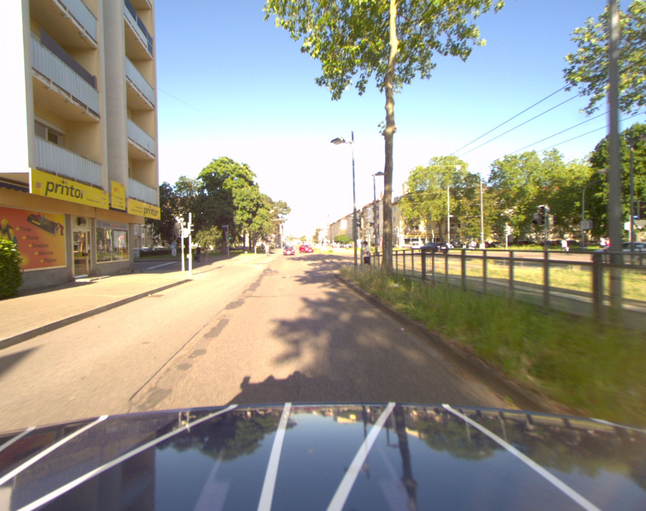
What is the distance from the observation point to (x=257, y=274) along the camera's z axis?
17122 millimetres

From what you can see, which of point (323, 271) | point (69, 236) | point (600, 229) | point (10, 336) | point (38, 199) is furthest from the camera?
point (600, 229)

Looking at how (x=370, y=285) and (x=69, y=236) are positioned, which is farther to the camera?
(x=69, y=236)

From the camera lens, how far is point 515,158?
65.0m

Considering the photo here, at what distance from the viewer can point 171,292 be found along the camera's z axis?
10935 millimetres

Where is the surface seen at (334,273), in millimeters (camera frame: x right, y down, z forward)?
(539, 965, 17315)

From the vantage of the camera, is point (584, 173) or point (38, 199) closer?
point (38, 199)

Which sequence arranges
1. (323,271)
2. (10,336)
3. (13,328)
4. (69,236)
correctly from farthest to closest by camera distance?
(323,271) → (69,236) → (13,328) → (10,336)

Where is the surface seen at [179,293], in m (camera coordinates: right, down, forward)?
(-5.23, 1.40, 10.62)

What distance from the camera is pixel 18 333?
17.4 feet

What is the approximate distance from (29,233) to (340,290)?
37.1ft

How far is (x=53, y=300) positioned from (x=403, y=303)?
990cm

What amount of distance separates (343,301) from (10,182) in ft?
35.8

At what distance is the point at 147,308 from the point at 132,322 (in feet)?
5.32

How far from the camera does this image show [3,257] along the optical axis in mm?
7696

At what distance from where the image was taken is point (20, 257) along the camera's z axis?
948 centimetres

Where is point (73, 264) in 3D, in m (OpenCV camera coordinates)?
(-10.91, 0.39, 12.22)

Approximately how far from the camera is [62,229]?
11.5m

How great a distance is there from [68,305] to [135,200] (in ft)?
28.2

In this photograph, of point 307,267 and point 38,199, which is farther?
point 307,267

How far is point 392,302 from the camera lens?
23.4 feet

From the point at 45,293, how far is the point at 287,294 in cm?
840

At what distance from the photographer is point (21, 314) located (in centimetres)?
664
